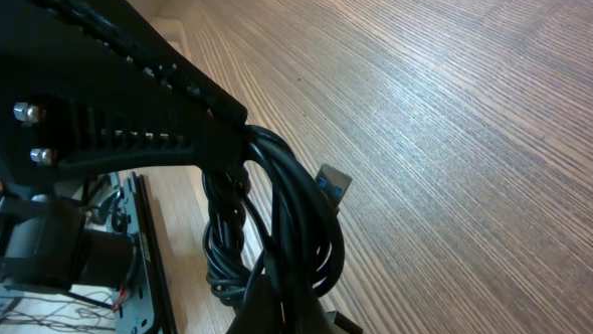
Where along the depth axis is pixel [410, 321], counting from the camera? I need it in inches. 8.7 inches
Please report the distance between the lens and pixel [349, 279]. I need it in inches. 10.0 inches
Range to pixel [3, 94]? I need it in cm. 7.6 centimetres
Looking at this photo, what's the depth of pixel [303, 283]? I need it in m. 0.085 metres
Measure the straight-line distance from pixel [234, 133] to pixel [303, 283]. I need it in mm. 54 millimetres
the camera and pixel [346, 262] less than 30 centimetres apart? Yes
